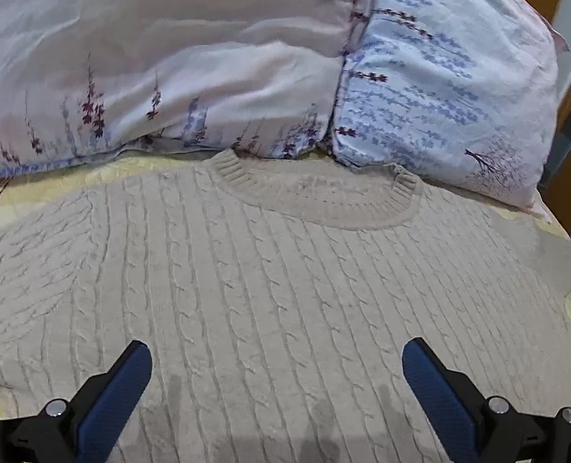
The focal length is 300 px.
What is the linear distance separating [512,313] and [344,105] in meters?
0.267

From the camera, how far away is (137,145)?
0.250 meters

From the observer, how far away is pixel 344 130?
298mm

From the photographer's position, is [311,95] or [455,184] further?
[455,184]

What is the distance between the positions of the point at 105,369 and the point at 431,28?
0.404 m

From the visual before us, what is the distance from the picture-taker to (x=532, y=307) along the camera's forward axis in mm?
227

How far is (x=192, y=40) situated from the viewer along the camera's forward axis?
20.8cm

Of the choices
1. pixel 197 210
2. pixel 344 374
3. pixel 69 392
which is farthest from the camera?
pixel 197 210

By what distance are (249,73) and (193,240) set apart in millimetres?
151

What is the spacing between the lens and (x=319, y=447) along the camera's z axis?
121 millimetres

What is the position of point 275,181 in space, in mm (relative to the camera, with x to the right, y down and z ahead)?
(-8, -43, 261)

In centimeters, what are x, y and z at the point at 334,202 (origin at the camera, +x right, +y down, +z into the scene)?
(4.2, -2.6, 26.1)

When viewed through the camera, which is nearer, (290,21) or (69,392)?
(69,392)

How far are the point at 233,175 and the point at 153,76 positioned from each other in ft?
0.370

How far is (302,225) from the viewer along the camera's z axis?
0.758ft

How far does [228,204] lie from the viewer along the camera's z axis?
0.228 metres

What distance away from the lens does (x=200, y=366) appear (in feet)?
0.455

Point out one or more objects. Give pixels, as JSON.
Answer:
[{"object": "beige cable-knit sweater", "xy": [280, 292]}]
